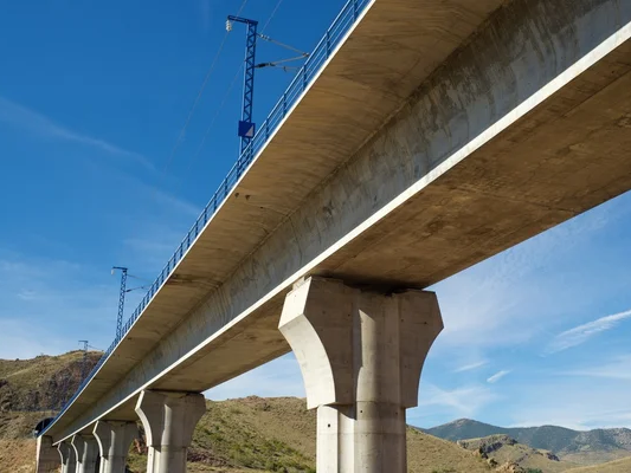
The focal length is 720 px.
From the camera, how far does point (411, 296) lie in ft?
51.6

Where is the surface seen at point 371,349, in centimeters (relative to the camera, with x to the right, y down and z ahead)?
(115, 234, 1478)

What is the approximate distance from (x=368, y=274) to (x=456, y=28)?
22.1 feet

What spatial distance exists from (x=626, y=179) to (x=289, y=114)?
524 centimetres

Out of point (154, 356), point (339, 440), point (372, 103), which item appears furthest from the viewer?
point (154, 356)

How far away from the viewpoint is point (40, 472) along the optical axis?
74734 mm

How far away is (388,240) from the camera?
13023 millimetres

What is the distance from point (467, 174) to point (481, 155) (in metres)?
0.63

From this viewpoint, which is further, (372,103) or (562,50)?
(372,103)

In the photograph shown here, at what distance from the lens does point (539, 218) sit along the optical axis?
480 inches

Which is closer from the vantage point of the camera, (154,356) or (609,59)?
(609,59)

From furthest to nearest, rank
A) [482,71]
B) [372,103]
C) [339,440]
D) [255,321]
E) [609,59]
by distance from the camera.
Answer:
1. [255,321]
2. [339,440]
3. [372,103]
4. [482,71]
5. [609,59]

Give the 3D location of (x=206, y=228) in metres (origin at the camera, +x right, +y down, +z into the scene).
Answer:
(-2.52, -0.18, 16.58)

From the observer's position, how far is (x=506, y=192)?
11.1 m

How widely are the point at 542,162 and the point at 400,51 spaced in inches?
100

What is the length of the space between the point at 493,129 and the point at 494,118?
144 millimetres

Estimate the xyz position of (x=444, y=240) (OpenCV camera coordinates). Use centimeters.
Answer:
(236, 8, 1307)

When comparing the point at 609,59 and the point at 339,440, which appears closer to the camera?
the point at 609,59

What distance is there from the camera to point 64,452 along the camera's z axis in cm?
7496

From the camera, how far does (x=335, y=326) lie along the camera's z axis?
48.8 feet

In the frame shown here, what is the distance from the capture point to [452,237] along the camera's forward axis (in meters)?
12.9

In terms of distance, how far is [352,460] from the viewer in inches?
545

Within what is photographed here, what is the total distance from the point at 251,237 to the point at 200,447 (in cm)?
6576
